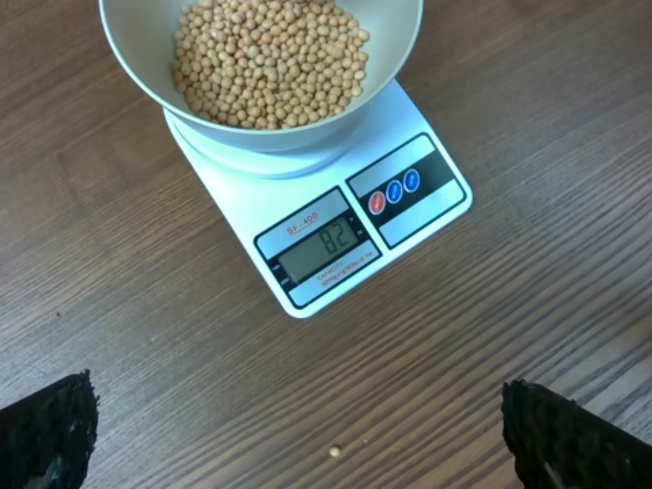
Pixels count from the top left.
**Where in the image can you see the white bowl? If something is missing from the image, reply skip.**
(262, 74)

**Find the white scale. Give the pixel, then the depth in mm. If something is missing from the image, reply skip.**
(344, 231), 292 mm

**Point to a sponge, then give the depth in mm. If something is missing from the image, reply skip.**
skip

